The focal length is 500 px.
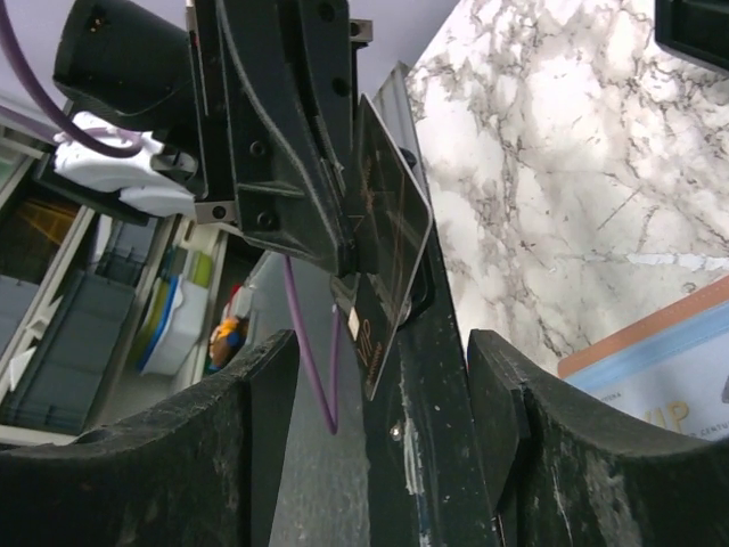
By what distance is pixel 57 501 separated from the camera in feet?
0.17

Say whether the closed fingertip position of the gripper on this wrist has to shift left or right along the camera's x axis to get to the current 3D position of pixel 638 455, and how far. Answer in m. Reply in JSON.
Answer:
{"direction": "right", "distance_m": 0.019}

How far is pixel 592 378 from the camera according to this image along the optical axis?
22.8 centimetres

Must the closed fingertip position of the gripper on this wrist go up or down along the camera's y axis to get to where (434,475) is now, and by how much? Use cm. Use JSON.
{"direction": "down", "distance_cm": 11.3}

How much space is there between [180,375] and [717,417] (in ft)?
7.83

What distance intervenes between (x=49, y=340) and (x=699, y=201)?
2171mm

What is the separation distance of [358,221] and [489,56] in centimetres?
36.1

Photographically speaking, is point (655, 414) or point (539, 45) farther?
point (539, 45)

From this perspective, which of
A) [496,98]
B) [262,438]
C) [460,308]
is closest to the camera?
[262,438]

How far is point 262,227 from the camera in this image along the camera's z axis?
214 mm

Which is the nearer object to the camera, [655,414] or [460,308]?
[655,414]

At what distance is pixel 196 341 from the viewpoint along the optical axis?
229.4 cm

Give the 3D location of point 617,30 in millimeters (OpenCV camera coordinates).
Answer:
(164, -157, 304)

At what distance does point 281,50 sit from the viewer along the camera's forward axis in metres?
0.19

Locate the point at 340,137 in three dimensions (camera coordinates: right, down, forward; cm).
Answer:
(-0.9, -5.1, 18.5)

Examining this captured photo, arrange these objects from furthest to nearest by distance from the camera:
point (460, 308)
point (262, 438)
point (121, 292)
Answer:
1. point (121, 292)
2. point (460, 308)
3. point (262, 438)

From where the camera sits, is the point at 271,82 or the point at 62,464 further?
the point at 271,82

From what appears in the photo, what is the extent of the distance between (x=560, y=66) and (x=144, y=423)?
361 mm

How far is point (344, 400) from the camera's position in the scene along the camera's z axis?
1.524 feet

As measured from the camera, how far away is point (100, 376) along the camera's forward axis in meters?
1.93

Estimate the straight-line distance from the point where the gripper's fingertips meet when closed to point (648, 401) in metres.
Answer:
0.13

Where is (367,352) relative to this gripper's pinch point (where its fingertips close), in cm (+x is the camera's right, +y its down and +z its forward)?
(-0.5, 0.7, 1.4)

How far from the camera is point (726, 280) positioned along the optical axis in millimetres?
189

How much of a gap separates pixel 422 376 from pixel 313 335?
0.24m

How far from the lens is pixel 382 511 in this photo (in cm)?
35.6

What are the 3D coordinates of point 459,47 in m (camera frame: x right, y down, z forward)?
(0.099, -0.234, 0.504)

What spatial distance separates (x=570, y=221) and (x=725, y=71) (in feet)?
0.37
